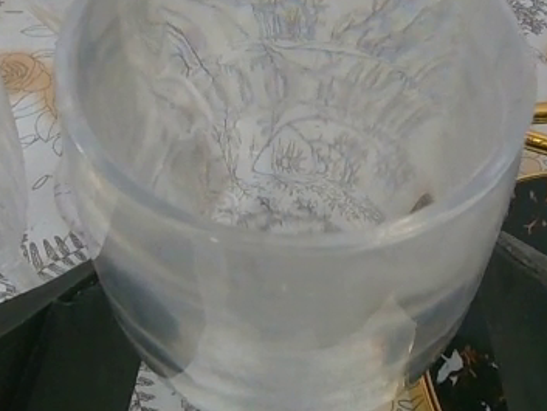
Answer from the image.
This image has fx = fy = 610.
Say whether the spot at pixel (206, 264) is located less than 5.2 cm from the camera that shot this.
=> no
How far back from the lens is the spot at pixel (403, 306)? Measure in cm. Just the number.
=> 9.5
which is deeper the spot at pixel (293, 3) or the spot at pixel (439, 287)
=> spot at pixel (293, 3)
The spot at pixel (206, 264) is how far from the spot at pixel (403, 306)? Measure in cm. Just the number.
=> 3.2
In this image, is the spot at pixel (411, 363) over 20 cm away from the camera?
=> no
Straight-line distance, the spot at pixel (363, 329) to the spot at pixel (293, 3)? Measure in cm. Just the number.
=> 7.2
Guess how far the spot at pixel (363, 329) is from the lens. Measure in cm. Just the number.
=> 9.5
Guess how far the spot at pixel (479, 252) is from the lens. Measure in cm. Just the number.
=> 10.1
